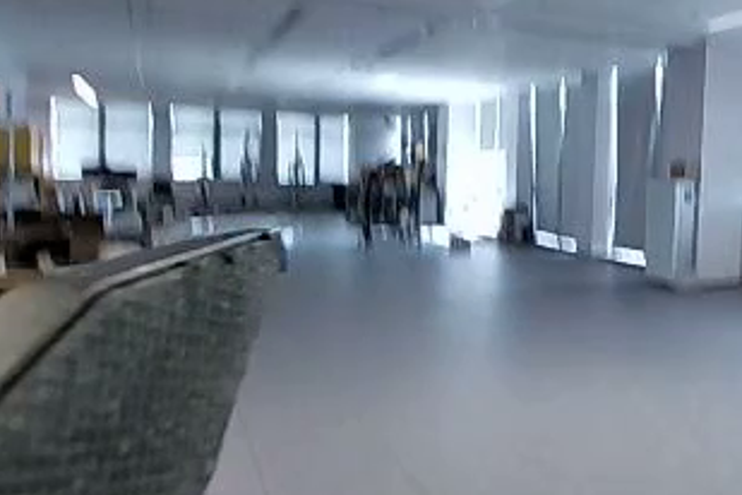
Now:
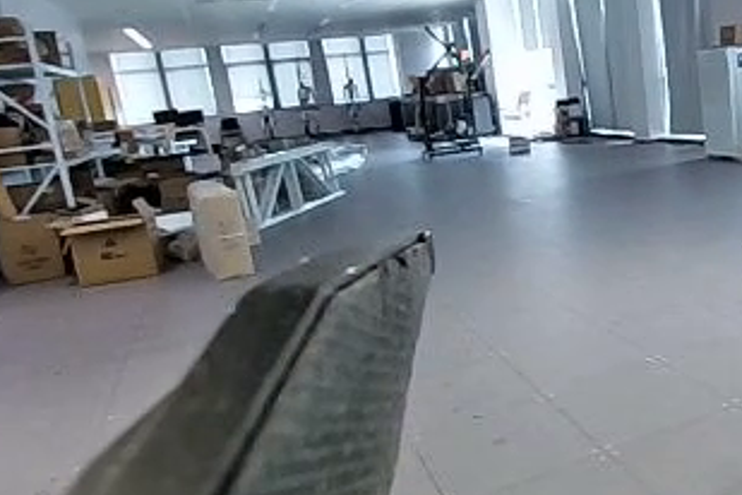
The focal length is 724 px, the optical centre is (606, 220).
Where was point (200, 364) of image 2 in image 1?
on the gripper
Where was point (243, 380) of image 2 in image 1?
on the gripper
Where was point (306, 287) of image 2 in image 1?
on the gripper
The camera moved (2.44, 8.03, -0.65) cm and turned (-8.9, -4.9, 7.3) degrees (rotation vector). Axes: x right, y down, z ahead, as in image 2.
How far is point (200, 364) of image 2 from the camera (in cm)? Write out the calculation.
In image 1: it moves with the camera, so can't triangulate
Depth by eye ≈ 6.7 cm
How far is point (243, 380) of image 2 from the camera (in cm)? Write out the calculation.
In image 1: it moves with the camera, so can't triangulate
Depth by eye ≈ 6.5 cm
